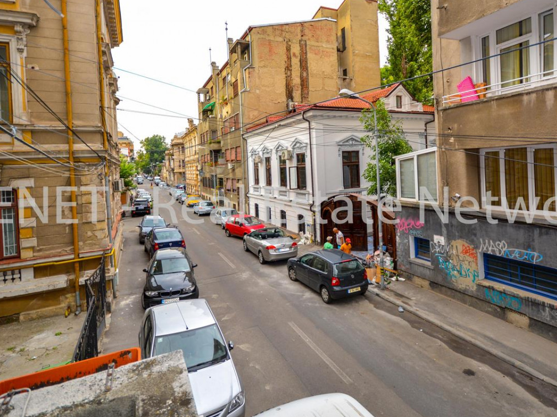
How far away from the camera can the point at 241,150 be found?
104 ft

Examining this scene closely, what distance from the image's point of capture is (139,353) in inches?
192

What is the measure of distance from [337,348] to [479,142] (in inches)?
267

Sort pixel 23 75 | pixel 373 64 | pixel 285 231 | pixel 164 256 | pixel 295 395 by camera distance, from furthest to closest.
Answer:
pixel 373 64
pixel 285 231
pixel 164 256
pixel 23 75
pixel 295 395

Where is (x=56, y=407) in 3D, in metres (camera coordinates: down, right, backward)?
(1.41, -1.57, -2.54)

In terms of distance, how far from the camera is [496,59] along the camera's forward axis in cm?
975

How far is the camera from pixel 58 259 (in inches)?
436

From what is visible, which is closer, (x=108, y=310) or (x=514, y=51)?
(x=514, y=51)

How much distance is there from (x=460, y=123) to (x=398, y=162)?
12.8ft

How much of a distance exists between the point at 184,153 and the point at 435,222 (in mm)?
60047

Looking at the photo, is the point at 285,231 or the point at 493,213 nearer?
the point at 493,213

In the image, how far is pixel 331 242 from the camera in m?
19.4

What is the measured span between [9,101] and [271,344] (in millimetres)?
10257

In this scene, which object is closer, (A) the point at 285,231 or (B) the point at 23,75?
(B) the point at 23,75

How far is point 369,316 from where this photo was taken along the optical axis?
10.9 m

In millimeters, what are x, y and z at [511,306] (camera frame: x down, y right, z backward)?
(2686, 6397, -9545)

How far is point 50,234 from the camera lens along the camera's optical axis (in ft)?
36.2

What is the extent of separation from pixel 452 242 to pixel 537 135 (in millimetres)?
4242

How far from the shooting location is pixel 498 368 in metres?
7.83

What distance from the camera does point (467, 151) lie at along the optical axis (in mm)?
10446

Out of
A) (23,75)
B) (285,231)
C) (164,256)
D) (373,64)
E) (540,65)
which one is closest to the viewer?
(540,65)

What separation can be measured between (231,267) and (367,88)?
22996 mm

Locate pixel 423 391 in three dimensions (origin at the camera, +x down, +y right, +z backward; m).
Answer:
(3.70, 2.94, -7.09)
